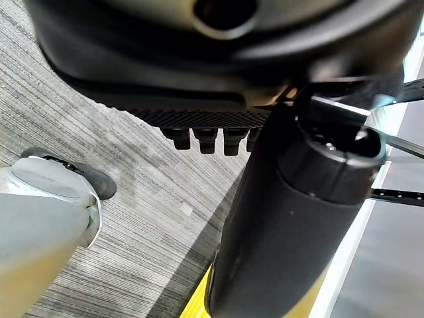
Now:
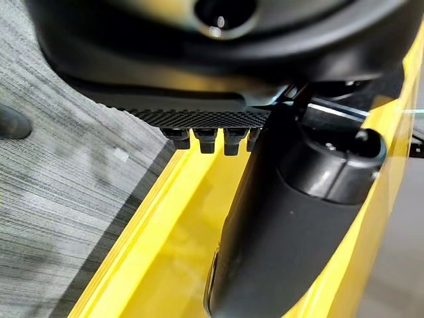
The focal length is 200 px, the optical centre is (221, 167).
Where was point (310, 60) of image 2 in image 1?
on the gripper
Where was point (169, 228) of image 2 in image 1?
hidden
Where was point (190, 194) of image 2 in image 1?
hidden
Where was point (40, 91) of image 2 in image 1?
[126, 155]
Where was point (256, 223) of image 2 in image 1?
on the gripper
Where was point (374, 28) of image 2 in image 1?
on the gripper
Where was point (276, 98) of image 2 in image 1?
on the gripper
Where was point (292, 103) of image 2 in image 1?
on the gripper
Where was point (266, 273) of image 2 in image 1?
on the gripper
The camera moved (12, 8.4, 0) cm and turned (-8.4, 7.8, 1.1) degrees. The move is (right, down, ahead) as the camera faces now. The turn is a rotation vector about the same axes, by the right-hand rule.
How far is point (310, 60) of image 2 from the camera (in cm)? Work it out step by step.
Same point in image 1: it moves with the camera, so can't triangulate
Estimated depth ≈ 5.0 cm
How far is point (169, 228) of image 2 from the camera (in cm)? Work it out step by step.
Same point in image 1: hidden, so can't triangulate
Estimated depth ≈ 57.8 cm
